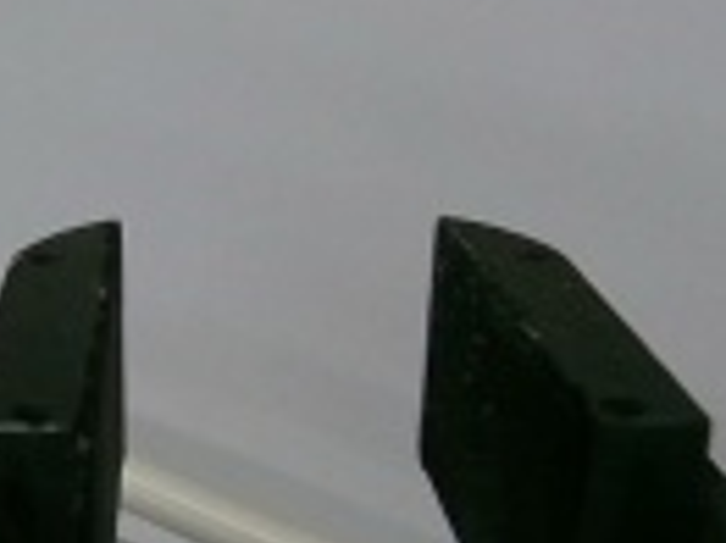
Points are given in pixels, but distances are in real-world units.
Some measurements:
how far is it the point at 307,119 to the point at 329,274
~3.9 centimeters
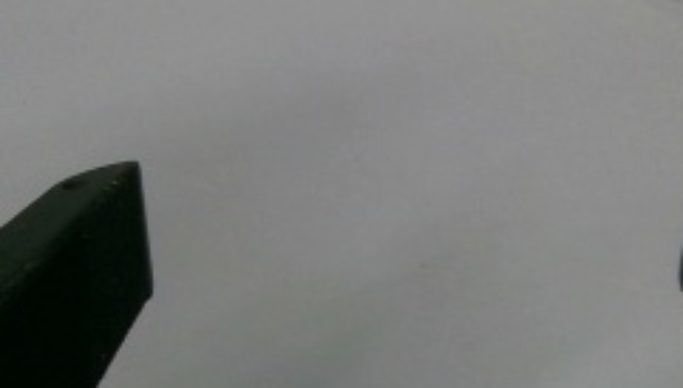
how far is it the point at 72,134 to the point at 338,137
~8.0 centimeters
